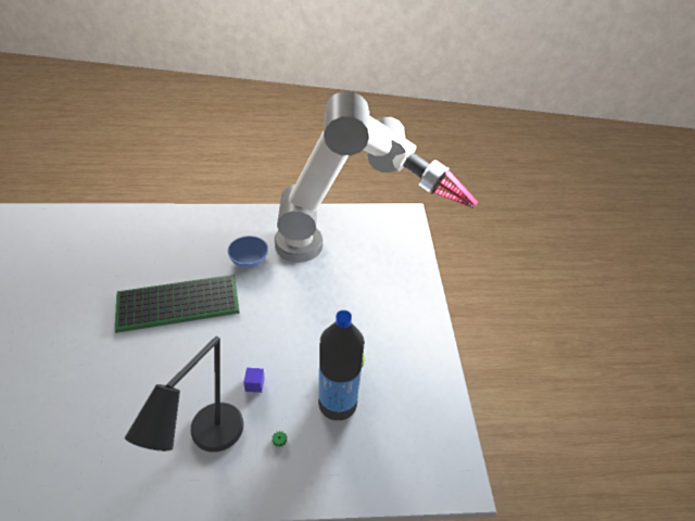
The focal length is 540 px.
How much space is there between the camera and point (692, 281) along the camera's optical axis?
7.889ft

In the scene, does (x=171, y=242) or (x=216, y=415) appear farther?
(x=171, y=242)

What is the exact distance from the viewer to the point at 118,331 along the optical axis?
1.316m

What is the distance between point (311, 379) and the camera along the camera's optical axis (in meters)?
1.255

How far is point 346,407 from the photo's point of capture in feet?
3.775

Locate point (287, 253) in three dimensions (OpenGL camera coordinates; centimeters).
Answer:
(-16.7, 2.0, -149.7)

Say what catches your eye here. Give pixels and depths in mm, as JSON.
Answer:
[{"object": "keyboard", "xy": [175, 303], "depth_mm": 1372}, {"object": "bowl", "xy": [248, 251], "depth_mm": 1532}, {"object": "bottle", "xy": [340, 367], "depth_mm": 1036}, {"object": "block", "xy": [254, 380], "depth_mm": 1201}]

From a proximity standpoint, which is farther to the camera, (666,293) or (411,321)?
(666,293)

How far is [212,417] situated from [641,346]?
1.750 m

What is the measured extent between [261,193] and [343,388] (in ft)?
5.777

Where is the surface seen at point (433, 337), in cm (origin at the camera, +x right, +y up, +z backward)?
(21.7, -19.3, -135.8)

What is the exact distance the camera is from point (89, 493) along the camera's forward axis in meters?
1.051

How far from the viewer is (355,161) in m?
2.929

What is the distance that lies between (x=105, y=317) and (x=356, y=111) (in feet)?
2.623

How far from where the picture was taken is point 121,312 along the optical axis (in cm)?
134.4

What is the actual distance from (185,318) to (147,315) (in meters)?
0.094

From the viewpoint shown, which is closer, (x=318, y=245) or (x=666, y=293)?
(x=318, y=245)

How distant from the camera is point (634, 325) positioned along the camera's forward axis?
2.212 m
